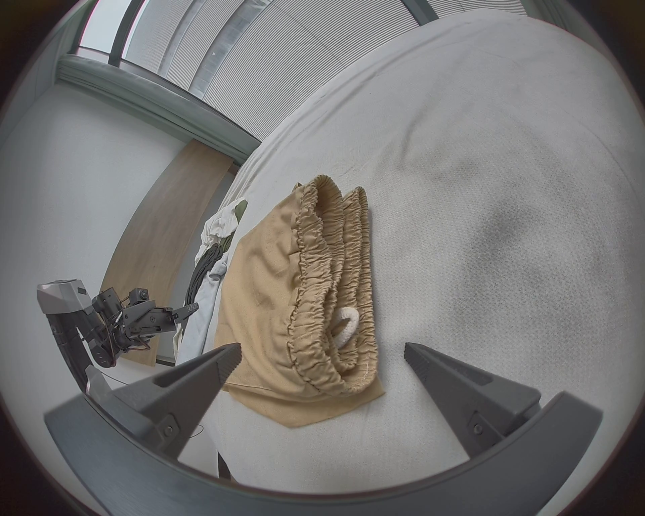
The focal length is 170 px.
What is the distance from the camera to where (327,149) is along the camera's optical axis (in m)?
0.261

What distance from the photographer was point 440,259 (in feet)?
0.303

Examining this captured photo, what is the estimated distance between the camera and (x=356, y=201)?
0.141 m

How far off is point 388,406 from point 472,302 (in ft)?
0.251

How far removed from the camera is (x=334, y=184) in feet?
0.451

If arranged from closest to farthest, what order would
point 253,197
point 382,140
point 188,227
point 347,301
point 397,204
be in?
point 347,301, point 397,204, point 382,140, point 253,197, point 188,227

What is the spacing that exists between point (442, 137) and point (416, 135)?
0.030 meters

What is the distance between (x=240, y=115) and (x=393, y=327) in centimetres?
152.5

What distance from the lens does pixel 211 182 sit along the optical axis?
1.058 meters

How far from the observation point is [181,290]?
807 mm

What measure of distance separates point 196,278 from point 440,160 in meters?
0.649

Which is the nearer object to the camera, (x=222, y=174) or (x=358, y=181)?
(x=358, y=181)

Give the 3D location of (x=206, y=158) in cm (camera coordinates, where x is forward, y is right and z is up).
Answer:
(105.0, -87.2, 75.5)

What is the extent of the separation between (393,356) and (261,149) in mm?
1141

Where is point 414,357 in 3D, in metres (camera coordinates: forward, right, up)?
(0.075, 0.047, -0.050)

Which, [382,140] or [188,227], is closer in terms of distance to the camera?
[382,140]

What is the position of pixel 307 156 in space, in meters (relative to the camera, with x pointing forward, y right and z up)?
(0.312, -0.029, 0.202)

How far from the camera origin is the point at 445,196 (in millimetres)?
101

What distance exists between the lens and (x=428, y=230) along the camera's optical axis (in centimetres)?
10.4

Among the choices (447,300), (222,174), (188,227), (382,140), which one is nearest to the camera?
(447,300)

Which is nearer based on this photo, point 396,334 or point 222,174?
point 396,334

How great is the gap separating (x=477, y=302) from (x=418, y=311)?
34 mm

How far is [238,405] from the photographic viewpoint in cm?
18.4
